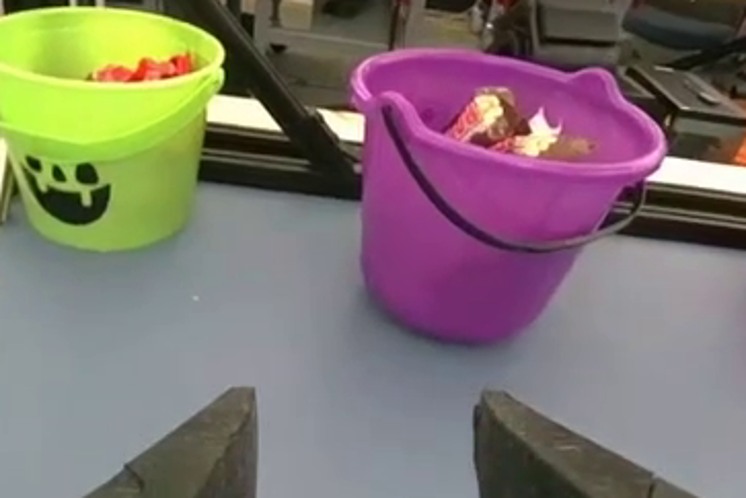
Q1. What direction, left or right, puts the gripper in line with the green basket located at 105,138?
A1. left

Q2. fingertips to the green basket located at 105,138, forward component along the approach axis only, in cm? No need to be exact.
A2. 28 centimetres

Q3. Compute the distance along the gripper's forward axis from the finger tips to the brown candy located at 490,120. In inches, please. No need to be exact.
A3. 11 inches

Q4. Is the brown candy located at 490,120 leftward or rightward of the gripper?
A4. right

